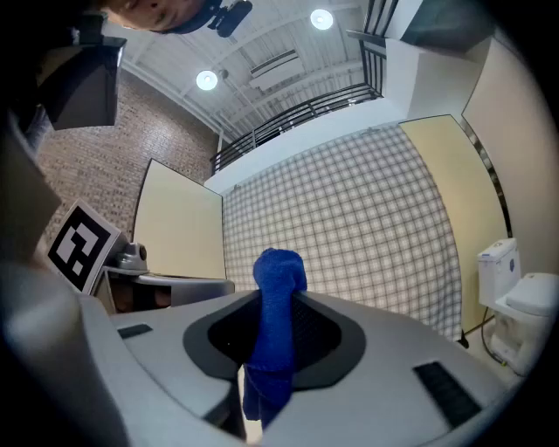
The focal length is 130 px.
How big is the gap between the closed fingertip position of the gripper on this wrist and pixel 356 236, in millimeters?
813

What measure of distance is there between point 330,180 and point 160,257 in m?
1.346

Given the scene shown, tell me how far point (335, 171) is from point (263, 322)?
100.7 cm

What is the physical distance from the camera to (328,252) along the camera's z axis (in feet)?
2.679

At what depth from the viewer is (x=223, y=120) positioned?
3241 mm

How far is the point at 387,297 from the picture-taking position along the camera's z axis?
23.71 inches

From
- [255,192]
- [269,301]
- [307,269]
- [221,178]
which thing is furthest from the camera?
[221,178]

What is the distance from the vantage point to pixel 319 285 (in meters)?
0.803

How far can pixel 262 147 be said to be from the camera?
211.7 cm

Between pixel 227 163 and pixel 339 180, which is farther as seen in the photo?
pixel 227 163

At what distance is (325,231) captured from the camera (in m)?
0.851

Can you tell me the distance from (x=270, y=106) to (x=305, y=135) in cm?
268.1

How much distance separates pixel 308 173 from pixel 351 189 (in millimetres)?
348

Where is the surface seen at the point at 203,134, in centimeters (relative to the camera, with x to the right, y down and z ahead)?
(-217.6, -257.9, 303.6)

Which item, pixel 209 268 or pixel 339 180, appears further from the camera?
pixel 209 268

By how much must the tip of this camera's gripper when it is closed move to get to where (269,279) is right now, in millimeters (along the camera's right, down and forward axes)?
(-2, -8, -5)

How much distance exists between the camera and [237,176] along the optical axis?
2.252 m

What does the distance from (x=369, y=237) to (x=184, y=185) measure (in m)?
1.510

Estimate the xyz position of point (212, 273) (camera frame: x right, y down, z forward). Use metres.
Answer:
(-0.636, 0.471, 1.127)

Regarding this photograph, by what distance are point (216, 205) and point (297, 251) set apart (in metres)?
1.010

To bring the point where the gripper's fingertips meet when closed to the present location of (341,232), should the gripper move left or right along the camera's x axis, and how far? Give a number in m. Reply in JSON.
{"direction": "right", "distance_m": 0.406}

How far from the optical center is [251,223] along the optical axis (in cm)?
117.1

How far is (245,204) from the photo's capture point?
4.116ft

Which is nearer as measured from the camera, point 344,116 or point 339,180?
point 339,180

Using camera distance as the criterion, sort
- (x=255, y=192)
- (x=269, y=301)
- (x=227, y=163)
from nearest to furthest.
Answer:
1. (x=269, y=301)
2. (x=255, y=192)
3. (x=227, y=163)

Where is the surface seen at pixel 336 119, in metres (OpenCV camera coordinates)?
(0.840, -1.555, 1.562)

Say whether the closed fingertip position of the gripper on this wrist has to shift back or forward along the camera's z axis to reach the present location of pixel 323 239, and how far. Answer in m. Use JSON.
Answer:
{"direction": "forward", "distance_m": 0.741}
